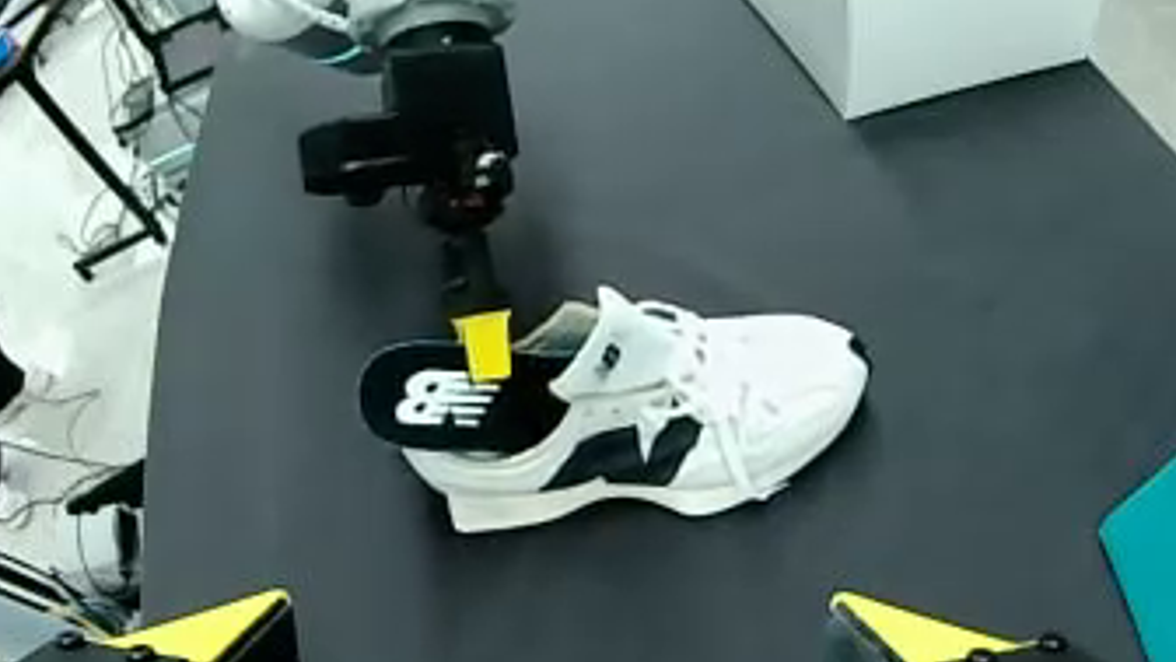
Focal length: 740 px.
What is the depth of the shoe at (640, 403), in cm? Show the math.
Real size ≈ 29.4 cm
Endpoints: (370, 422), (863, 388)
Apparent size = sqrt((863 - 370)^2 + (422 - 388)^2) = 494 px
Distance = focal length * real size / apparent size = 740 * 29.4 / 494 = 44.0 cm
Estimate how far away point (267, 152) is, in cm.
76.7
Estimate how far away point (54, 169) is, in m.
2.512
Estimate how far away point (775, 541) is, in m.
0.427
